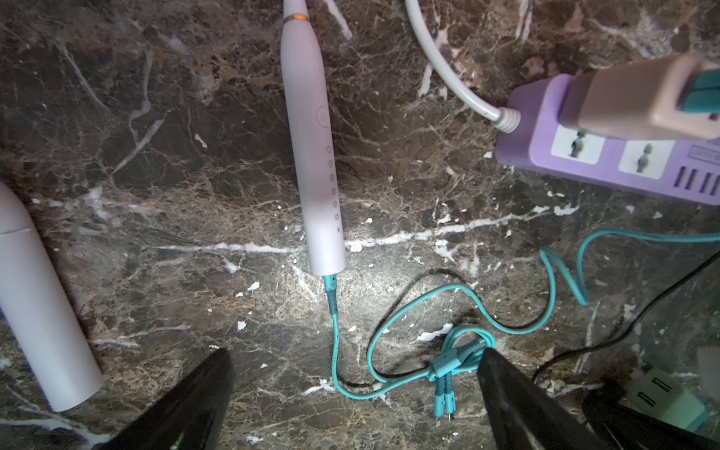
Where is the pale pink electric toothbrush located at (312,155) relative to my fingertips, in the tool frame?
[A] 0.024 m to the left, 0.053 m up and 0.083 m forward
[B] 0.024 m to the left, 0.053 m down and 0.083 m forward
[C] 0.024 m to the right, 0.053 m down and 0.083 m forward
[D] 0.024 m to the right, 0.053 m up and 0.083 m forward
[A] 0.024 m to the left, 0.053 m up and 0.083 m forward

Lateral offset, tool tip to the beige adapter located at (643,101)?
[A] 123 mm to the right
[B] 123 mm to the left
[A] 123 mm to the right

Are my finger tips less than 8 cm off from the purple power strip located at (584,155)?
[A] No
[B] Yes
[A] No

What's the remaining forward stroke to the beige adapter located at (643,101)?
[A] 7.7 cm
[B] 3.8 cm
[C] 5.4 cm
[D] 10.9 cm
[C] 5.4 cm

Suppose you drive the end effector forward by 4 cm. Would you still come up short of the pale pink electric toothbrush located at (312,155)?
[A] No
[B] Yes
[B] Yes

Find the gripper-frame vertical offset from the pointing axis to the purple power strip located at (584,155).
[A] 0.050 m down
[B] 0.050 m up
[B] 0.050 m up

